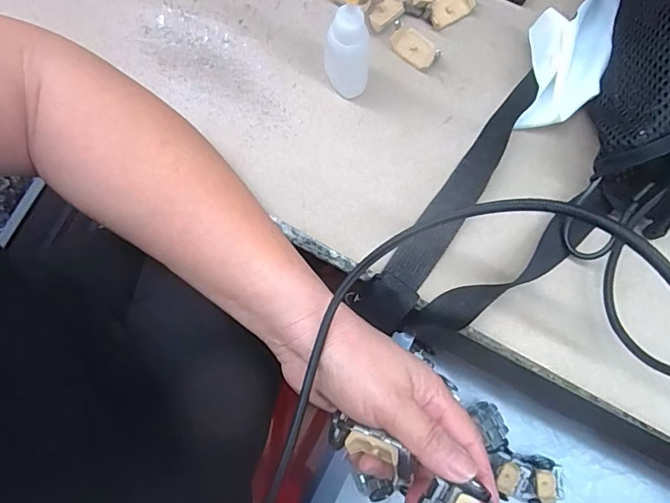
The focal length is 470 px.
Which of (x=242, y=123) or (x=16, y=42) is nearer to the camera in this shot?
(x=16, y=42)

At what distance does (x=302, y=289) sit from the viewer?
10.18 inches

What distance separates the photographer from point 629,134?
0.253 metres

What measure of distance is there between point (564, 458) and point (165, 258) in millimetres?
478

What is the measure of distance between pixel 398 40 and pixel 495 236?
0.476 feet

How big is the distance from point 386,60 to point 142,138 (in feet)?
0.551

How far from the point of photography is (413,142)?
305 millimetres

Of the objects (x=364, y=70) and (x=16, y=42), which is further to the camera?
(x=364, y=70)

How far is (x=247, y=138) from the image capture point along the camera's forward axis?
0.998 ft

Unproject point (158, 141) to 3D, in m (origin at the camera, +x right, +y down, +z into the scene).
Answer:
(-0.097, -0.060, 0.253)

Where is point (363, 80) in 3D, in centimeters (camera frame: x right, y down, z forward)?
(1.8, -11.0, 29.7)

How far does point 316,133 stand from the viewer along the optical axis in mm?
305

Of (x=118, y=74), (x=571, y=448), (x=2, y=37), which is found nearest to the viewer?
(x=2, y=37)

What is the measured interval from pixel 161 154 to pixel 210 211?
0.041 meters

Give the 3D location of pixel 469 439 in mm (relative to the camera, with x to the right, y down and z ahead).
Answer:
(74, 104, 263)

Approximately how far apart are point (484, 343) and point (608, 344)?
7.3 cm

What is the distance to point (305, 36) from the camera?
317 millimetres

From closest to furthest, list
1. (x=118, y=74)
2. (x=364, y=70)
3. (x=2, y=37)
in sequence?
(x=2, y=37), (x=118, y=74), (x=364, y=70)

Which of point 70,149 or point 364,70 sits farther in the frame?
point 364,70

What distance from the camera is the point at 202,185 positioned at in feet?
0.851

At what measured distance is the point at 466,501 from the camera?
0.808 ft

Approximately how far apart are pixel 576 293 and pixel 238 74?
0.850 feet

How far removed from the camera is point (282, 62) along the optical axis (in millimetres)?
312
